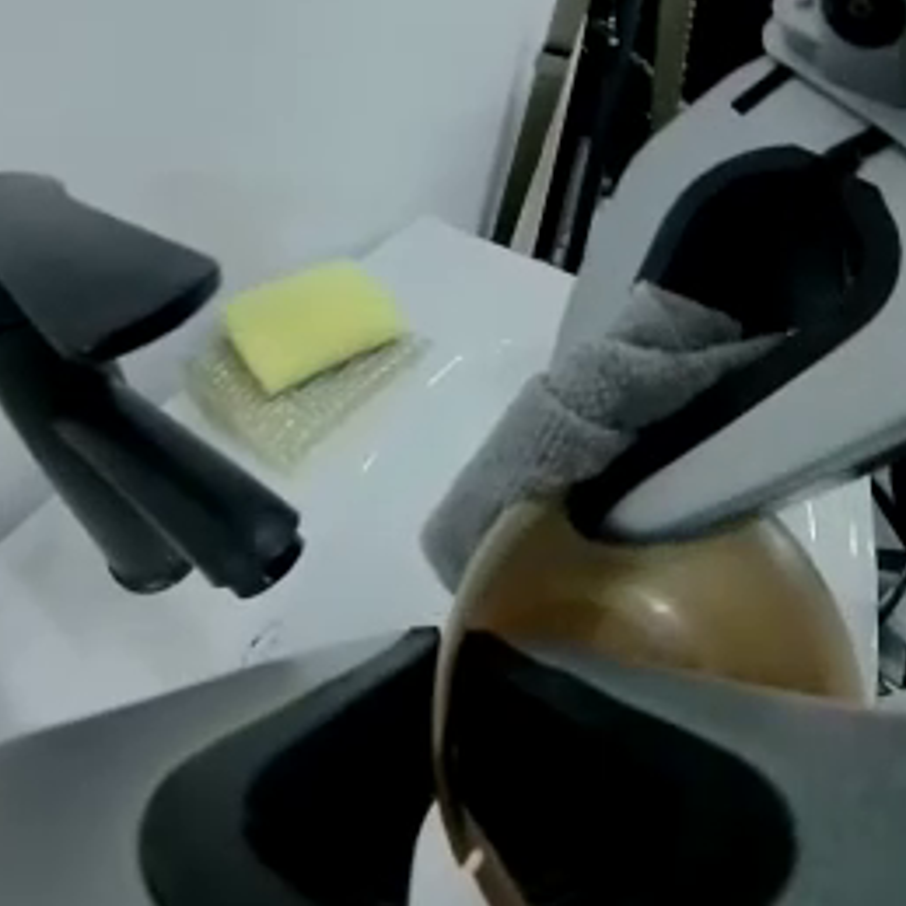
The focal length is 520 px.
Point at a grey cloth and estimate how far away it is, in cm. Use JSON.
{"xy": [673, 348], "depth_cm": 9.7}
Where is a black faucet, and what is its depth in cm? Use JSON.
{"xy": [43, 278], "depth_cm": 7.8}
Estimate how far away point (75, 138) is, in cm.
19.3
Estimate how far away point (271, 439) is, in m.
0.268
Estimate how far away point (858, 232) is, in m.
0.083
